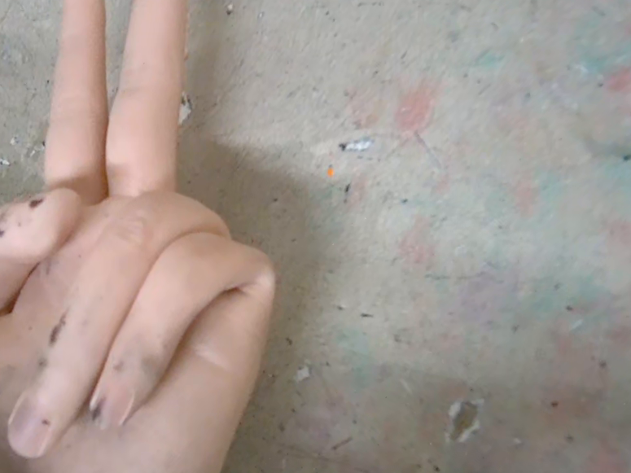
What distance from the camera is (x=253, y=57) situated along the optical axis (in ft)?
0.596

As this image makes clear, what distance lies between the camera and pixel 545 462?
5.36 inches

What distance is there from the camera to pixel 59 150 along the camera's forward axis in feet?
0.472

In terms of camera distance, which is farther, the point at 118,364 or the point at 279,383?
the point at 279,383

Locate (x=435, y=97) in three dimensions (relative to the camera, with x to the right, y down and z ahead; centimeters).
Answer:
(2.8, -3.3, 16.3)

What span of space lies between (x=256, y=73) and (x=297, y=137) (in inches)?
1.02

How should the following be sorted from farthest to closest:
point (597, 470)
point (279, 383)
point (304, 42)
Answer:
point (304, 42) → point (279, 383) → point (597, 470)

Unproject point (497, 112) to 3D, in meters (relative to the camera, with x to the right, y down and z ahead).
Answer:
(0.041, -0.027, 0.158)

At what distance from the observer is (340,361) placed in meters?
0.151

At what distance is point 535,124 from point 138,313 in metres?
0.103

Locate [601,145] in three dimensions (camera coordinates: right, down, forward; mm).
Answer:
(59, -17, 151)

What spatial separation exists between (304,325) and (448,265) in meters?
0.037

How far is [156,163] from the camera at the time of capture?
141 millimetres

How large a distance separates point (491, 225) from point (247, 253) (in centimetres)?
6.2

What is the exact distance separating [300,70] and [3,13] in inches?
5.73

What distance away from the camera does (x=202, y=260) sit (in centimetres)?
11.4

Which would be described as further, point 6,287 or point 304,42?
point 304,42

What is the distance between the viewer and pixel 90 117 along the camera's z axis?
14.9cm

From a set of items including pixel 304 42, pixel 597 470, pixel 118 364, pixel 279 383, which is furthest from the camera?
pixel 304 42

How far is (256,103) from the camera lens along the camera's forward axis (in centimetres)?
17.7

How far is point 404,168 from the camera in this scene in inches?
6.31

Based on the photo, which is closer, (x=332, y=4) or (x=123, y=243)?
(x=123, y=243)

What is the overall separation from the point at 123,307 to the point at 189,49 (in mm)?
109
